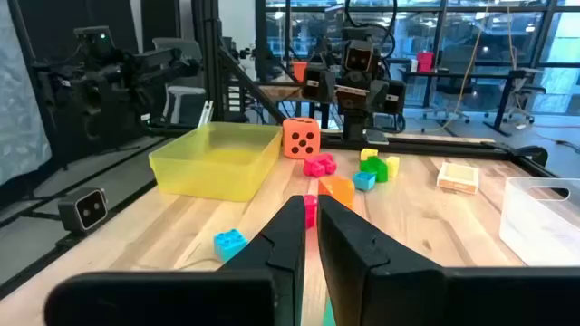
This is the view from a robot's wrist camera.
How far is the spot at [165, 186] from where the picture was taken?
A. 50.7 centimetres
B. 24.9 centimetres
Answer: A. 50.7 centimetres
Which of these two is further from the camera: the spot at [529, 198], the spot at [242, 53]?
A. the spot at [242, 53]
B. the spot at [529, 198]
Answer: A. the spot at [242, 53]
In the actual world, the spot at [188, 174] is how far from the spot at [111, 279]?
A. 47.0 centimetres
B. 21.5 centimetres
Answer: A. 47.0 centimetres
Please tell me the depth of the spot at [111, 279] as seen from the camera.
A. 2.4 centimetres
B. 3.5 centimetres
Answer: B. 3.5 centimetres
